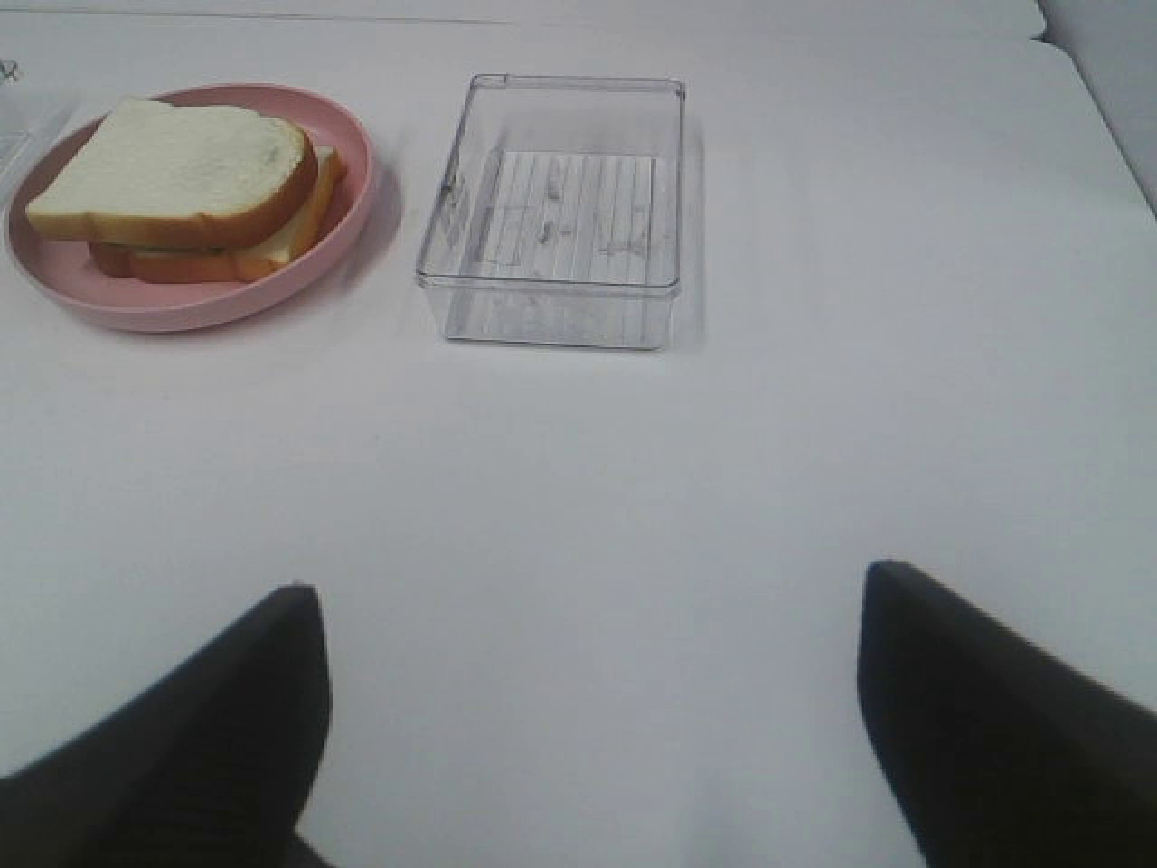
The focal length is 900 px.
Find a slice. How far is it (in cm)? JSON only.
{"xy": [167, 176], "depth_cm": 48.5}
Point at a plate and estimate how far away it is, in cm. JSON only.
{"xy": [58, 266], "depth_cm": 50.7}
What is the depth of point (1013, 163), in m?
0.568
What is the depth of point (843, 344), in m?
0.473
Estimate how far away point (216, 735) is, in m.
0.087
